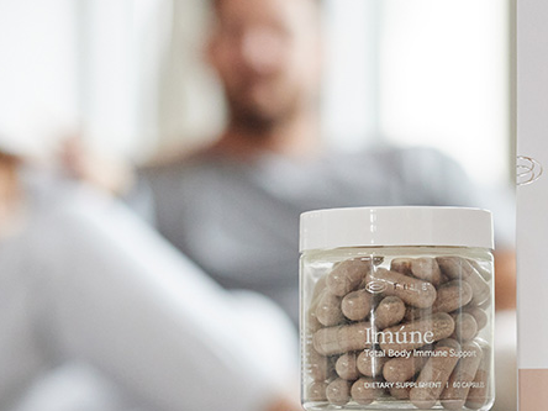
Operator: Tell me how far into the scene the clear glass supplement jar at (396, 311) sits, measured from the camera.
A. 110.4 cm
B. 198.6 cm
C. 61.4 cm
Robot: C
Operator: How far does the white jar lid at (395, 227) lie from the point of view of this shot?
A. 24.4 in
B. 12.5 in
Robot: A
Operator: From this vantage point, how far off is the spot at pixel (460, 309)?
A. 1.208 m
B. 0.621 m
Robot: B
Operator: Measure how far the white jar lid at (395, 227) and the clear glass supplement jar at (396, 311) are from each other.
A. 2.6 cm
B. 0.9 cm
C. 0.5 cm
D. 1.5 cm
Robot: A
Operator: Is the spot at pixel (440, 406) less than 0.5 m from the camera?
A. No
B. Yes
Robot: A
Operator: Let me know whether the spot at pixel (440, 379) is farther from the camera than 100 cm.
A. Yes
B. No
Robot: B
